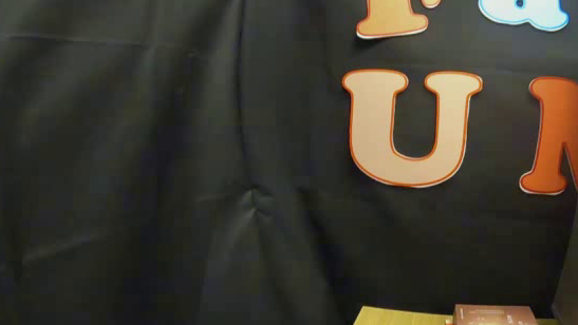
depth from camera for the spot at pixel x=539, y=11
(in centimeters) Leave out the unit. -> 61.1
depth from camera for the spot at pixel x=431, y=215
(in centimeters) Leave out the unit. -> 76.1
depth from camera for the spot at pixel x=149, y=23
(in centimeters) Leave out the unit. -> 66.3
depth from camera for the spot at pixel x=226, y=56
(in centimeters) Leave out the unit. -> 86.5
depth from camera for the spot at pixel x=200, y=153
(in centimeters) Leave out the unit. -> 80.9
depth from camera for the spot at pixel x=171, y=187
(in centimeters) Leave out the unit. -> 74.2
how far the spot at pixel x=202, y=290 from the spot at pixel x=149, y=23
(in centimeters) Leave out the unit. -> 72.0
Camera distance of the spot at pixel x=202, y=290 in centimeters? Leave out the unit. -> 78.6
